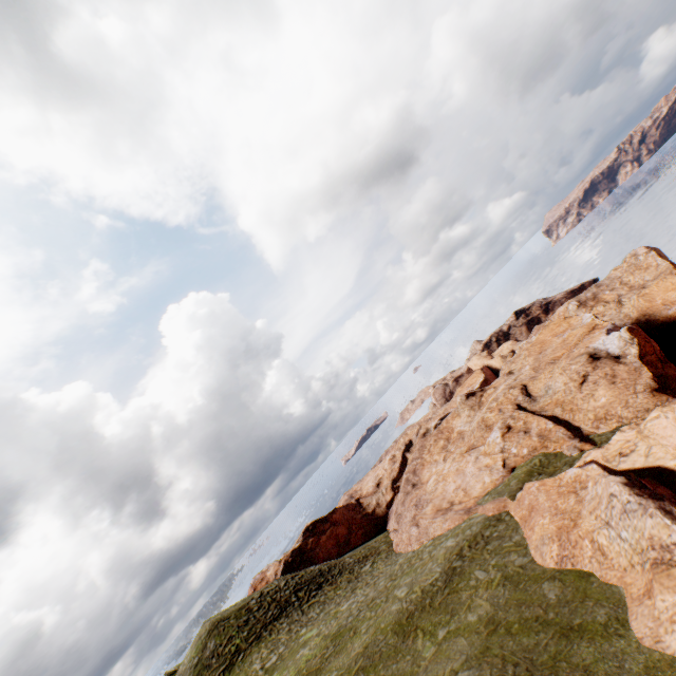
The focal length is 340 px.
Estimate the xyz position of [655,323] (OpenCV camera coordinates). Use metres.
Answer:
(43.67, -1.96, 46.50)

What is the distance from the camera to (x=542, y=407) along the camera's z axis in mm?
36625

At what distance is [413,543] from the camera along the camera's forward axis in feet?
108

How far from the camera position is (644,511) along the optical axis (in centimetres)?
1295

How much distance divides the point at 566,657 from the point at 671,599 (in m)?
3.86

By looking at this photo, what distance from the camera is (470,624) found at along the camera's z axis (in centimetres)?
1600

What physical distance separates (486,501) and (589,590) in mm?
16222

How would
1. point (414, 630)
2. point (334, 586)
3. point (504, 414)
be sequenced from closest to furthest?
point (414, 630) → point (334, 586) → point (504, 414)

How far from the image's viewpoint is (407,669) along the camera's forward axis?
52.2ft

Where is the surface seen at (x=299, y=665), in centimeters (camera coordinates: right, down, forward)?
(-270, 2300, 2370)

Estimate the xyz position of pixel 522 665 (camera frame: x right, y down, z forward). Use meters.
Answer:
(6.54, 11.64, 11.99)

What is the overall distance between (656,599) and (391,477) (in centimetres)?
5989

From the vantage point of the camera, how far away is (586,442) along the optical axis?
27.5 metres

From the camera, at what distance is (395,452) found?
253 ft

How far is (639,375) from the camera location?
2791cm

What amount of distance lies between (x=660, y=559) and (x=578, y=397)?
78.9 feet

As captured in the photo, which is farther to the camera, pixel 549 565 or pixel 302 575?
pixel 302 575

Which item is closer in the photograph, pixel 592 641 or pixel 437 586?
pixel 592 641

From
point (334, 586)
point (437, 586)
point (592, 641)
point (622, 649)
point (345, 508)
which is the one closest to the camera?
point (622, 649)

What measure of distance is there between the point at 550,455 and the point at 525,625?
18526 millimetres

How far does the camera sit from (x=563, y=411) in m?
33.4

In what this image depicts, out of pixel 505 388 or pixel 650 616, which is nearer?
pixel 650 616

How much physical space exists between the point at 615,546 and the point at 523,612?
475cm
